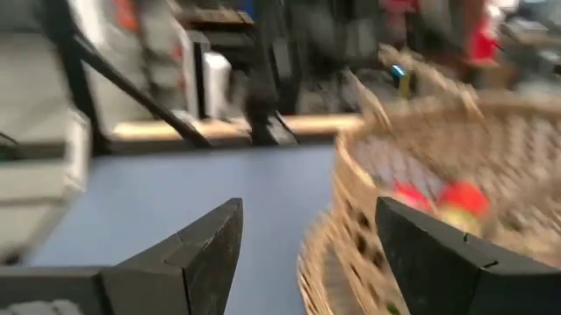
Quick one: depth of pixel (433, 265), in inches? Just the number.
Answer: 2.8
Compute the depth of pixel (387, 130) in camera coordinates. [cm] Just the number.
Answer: 33.1
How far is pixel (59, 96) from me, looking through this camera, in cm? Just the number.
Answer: 301.2
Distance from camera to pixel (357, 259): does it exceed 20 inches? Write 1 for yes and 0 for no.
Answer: 0
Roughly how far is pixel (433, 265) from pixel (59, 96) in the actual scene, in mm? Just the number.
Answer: 3854
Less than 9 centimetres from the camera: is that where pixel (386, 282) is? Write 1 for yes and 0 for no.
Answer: 0
